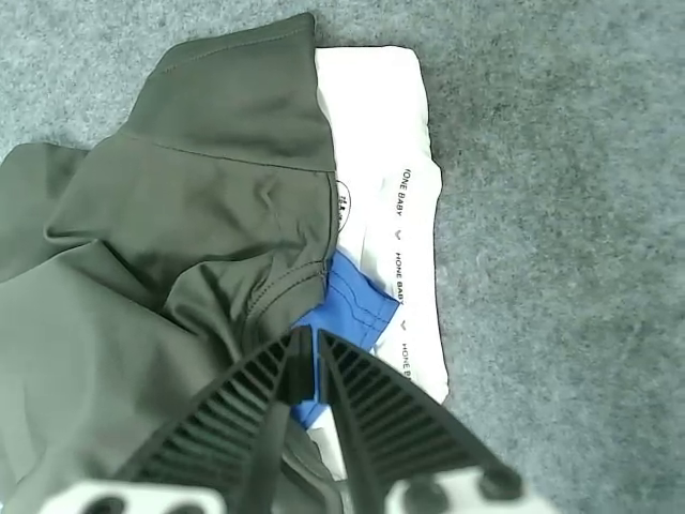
Now find how far point (360, 94) is from point (278, 92). In cm, please. Leave out the unit.

4.1

How far is point (580, 403) from me, looking through this camera, in cm? Leave out the unit.

25.3

Distance, point (347, 248) to point (170, 165), in cm? Leave out the unit.

10.3

What distance is point (516, 328) from the camera at, in cm? Leave out the unit.

25.6

Determine whether point (360, 94) is positioned at a distance of less than 17cm from the camera. (Y/N)

N.

Point (140, 163) from point (516, 328), distance, in cm? Leave out the unit.

21.8

How far is point (140, 163) from where the picture was taken, in cm? Leave out the unit.

25.8

